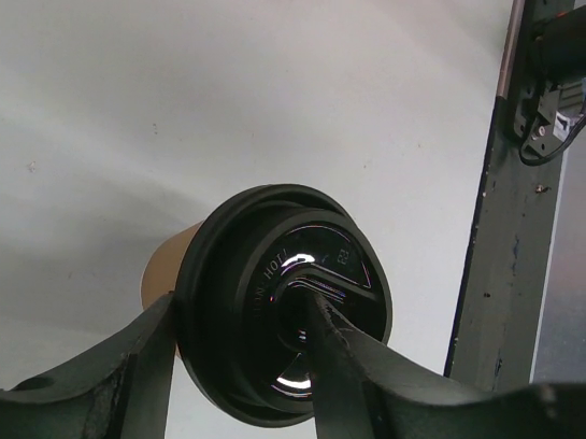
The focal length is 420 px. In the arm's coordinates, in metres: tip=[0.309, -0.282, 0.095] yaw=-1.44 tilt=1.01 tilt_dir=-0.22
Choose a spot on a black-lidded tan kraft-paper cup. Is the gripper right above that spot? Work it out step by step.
Black-lidded tan kraft-paper cup: at (280, 302)
Where the gripper would land: (240, 307)
Error right in the image ≈ 0.003 m
Error up in the image ≈ 0.002 m
Image right, in the arm's axes = (cos(yaw), sin(yaw)) = (cos(-1.44), sin(-1.44)) = (0.130, -0.991)
Image up, in the arm's axes = (-sin(yaw), cos(yaw)) = (0.991, 0.130)
Move = error right × image right + error up × image up = 0.003 × (0.130, -0.991) + 0.002 × (0.991, 0.130) = (0.002, -0.003) m
Goal = tip + move = (0.309, -0.282) + (0.002, -0.003) = (0.311, -0.285) m
Length of the move = √(0.002² + (-0.003)²) = 0.004 m
Lined up (within 0.02 m)? 0.004 < 0.02, so yes
